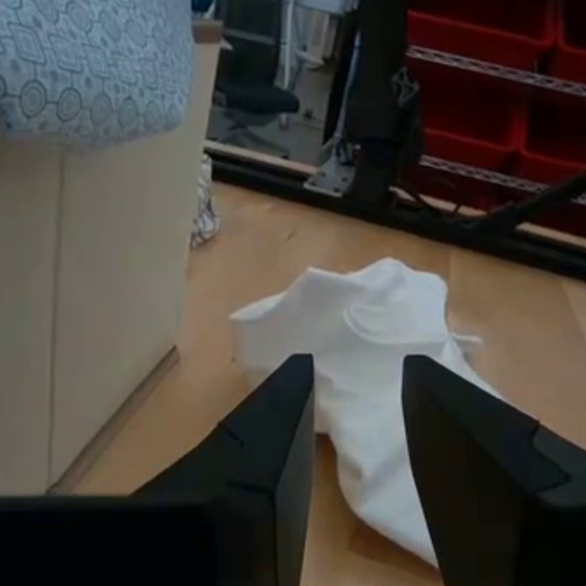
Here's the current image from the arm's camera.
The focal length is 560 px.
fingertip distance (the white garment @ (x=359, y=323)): 0.194m
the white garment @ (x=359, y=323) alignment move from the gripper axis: 0.014m to the right, 0.066m down
